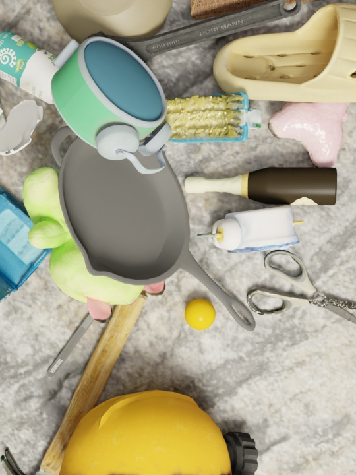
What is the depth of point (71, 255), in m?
0.681
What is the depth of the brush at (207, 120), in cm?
73.0
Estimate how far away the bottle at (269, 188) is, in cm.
74.4
